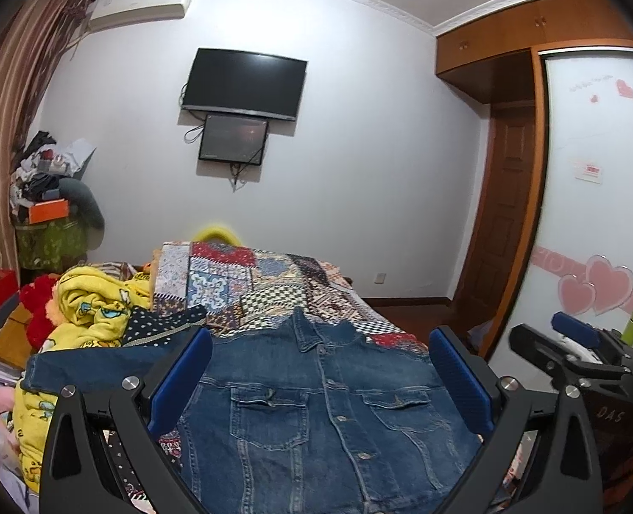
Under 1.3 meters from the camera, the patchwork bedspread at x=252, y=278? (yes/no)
yes

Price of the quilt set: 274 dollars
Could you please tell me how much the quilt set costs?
The quilt set costs 274 dollars.

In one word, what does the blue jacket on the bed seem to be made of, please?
Denim

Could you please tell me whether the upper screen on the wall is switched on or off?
Switched off

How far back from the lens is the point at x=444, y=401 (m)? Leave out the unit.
0.41

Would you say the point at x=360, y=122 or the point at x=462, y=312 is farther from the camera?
point at x=462, y=312

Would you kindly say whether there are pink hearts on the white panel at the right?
Yes, there are pink hearts on the white panel.

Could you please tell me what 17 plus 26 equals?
43

